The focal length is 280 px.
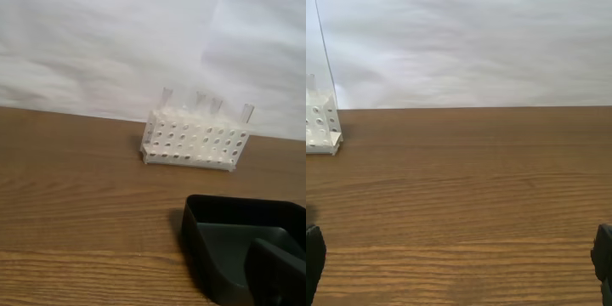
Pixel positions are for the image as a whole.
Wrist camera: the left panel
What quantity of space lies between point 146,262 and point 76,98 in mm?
412

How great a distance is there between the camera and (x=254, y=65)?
66.9cm

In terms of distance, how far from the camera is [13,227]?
30.1 centimetres

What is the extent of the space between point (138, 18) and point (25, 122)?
12.20 inches

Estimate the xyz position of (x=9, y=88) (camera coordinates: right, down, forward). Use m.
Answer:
(-0.309, -0.138, 0.551)

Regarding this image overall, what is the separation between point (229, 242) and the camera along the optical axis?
0.38 m

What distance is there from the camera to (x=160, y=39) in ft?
1.92

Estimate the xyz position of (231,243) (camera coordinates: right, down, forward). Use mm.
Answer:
(100, 118, 378)

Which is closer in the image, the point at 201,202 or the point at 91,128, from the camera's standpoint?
the point at 201,202

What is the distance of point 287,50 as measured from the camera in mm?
671

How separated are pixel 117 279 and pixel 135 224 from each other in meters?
0.09

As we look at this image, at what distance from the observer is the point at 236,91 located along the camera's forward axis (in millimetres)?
694

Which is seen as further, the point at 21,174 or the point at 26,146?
the point at 26,146

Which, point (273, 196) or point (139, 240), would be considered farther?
point (273, 196)

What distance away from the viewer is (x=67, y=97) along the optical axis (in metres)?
0.59

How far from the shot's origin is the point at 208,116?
0.53 m

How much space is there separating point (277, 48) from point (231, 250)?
49.6 centimetres

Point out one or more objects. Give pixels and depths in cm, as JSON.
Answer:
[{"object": "rack", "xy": [195, 141], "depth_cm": 51.1}, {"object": "tubes", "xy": [246, 110], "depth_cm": 72.3}]
